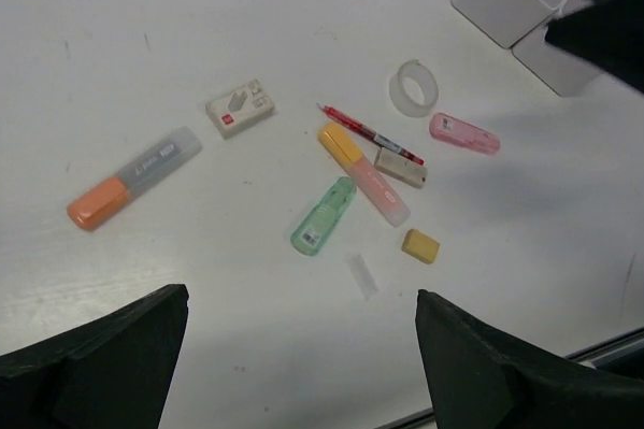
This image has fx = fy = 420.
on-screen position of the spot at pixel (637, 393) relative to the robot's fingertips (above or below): Below.
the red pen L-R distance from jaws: 4.0cm to the right.
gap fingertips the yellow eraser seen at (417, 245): 27.8cm.
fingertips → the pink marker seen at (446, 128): 35.2cm.
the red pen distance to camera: 41.4cm.
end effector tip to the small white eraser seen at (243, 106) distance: 27.0cm.
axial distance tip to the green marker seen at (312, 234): 16.5cm.
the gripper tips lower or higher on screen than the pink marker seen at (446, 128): Lower.
